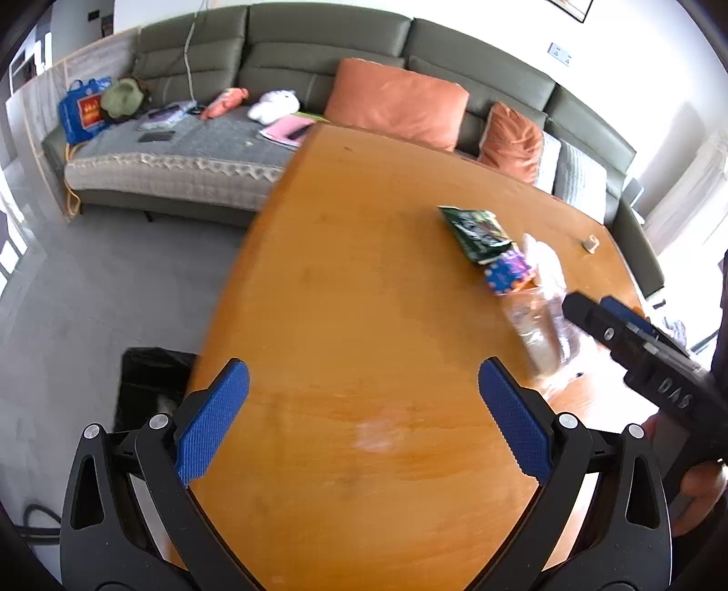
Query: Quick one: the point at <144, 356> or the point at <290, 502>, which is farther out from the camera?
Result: The point at <144, 356>
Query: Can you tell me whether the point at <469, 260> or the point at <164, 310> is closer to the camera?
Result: The point at <469, 260>
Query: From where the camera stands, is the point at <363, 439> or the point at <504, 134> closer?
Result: The point at <363, 439>
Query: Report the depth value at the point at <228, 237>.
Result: 1.087 meters
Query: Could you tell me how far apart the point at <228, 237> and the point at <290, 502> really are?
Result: 1.141 meters
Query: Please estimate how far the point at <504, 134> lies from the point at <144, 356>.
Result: 1.477 meters
